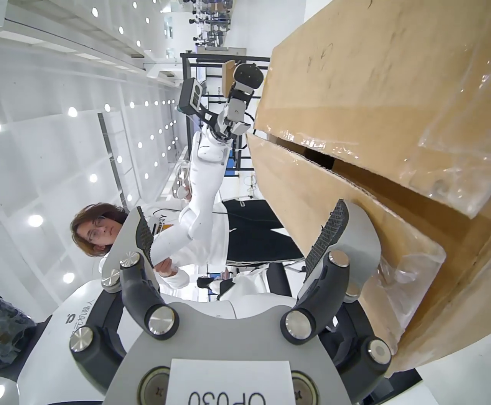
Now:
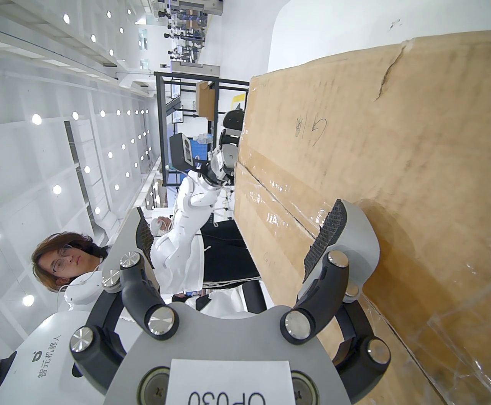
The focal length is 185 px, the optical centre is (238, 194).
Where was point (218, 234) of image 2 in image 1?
[246, 214]
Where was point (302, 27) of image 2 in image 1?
out of view
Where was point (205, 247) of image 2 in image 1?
[231, 229]
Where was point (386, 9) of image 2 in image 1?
out of view
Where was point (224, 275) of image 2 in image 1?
[247, 255]
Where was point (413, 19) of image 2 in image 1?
out of view
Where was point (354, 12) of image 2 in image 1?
out of view
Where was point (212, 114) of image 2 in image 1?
hidden
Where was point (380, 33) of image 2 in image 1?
out of view
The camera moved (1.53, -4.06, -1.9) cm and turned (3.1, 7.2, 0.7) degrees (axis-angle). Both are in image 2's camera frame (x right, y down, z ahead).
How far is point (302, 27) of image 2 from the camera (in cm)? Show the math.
Same point in image 1: out of view, so can't triangulate
Depth ≈ 38.1 cm
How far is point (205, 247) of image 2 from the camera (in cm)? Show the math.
Same point in image 1: (231, 229)
Lens distortion: small
Corrected for the turn = (231, 229) rotated by (-3.1, -7.2, -0.7) degrees = (208, 240)
Parallax in y = 240 - 247 = -7 px, too small to triangulate
Depth ≈ 84.4 cm
